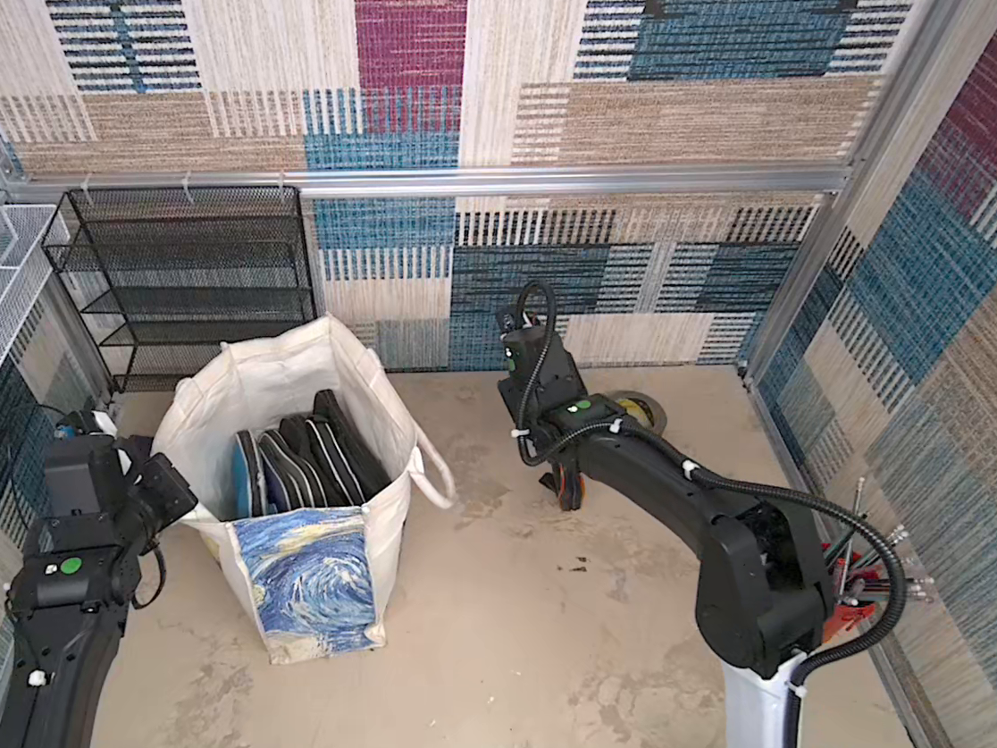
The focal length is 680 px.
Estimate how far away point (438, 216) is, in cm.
102.7
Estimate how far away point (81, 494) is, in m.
0.557
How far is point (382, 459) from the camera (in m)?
0.905
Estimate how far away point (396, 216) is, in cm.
102.7
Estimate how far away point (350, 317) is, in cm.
117.3
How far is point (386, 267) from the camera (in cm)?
110.1
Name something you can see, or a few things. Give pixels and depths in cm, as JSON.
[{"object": "black wire mesh shelf", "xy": [161, 276], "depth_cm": 110.2}]
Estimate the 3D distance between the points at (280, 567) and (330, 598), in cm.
8.2
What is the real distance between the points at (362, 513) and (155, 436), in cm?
26.9
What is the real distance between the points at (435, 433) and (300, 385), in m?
0.276
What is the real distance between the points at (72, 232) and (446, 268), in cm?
55.7
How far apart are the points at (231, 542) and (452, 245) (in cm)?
60.9
